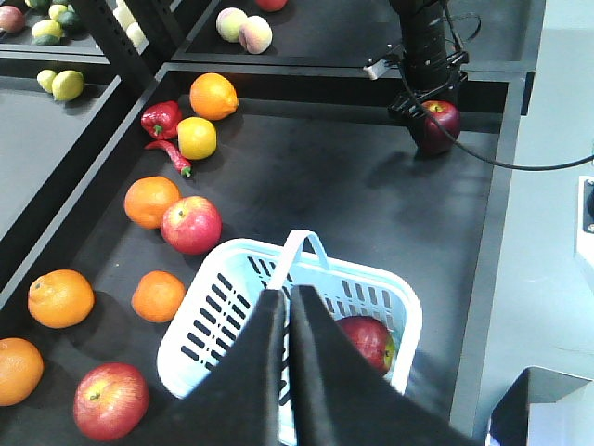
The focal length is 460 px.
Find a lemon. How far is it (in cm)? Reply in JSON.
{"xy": [196, 137], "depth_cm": 86.4}
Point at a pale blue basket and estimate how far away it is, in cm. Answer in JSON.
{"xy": [224, 307], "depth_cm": 60.8}
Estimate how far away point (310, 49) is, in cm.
104.7
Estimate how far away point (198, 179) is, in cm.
89.3
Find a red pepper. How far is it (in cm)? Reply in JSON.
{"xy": [161, 119], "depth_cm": 93.9}
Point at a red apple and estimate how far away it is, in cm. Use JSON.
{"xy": [190, 225], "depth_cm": 72.3}
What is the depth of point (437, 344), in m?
0.60
